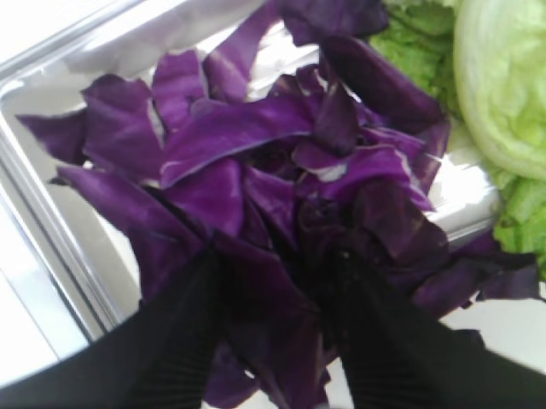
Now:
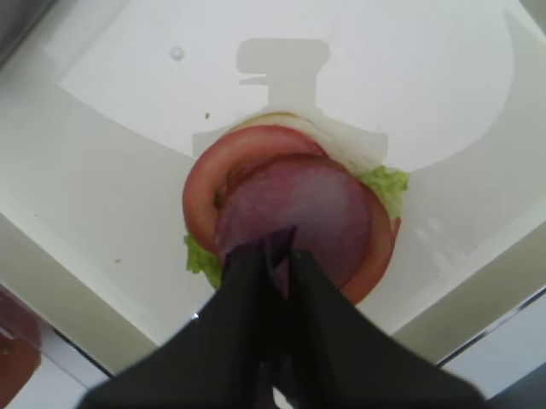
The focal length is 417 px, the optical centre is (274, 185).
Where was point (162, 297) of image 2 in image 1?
out of view
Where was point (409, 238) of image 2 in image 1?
out of view
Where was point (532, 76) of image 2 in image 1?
out of view
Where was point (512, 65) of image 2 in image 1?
out of view
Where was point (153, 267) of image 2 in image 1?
out of view
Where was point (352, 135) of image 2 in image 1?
out of view
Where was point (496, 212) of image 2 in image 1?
out of view
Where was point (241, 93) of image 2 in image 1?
out of view
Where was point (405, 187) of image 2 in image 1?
out of view
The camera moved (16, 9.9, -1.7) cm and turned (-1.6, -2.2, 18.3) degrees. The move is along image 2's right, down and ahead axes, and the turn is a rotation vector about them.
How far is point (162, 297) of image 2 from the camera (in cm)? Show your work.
Match in image 1: out of view, so can't triangulate
Depth by eye ≈ 21.4 cm
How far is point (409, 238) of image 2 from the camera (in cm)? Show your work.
Match in image 1: out of view, so can't triangulate
Depth by eye ≈ 20.1 cm
